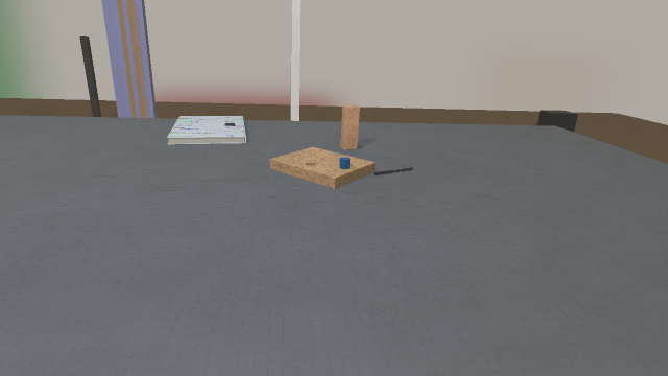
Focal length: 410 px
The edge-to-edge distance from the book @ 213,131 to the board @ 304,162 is 12.5cm.
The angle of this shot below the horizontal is 21°.
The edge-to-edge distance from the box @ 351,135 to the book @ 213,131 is 15.7cm.
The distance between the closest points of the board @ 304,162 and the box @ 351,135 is 6.2cm.
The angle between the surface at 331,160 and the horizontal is 0°.
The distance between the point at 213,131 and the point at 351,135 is 23.9cm.
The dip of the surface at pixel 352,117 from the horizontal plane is 90°.
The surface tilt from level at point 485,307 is 0°.
